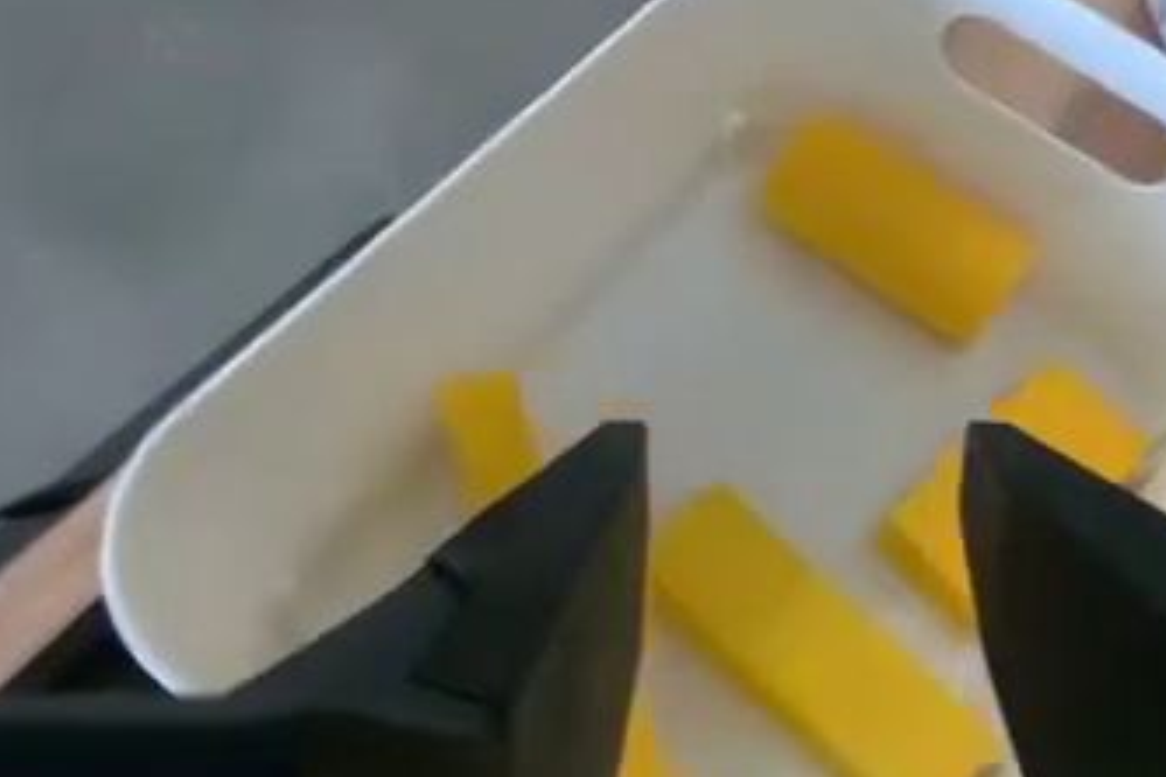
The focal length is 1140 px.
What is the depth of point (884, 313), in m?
0.276
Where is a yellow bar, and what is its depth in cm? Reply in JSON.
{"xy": [901, 740], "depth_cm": 21.1}
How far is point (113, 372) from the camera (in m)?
1.151
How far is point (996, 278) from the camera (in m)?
0.262
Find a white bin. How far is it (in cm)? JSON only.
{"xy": [590, 271], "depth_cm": 25.9}
